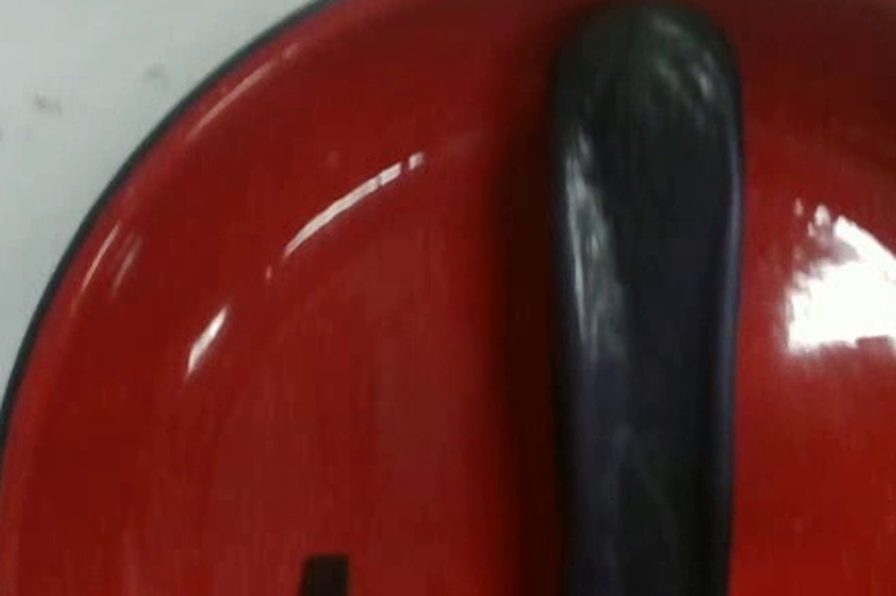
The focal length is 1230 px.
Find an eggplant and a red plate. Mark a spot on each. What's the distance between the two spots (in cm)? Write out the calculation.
Eggplant: pixel (643, 411), depth ≈ 24.2 cm
Red plate: pixel (270, 492), depth ≈ 26.2 cm
Offset across the image ≈ 7.8 cm
Depth offset = 26.2 - 24.2 = 2.0 cm
Distance = √(offset across the image² + depth offset²) = √(7.8² + 2.0²) = 8.1 cm
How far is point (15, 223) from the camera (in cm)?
28.2
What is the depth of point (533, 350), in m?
0.262
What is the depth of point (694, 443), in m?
0.241
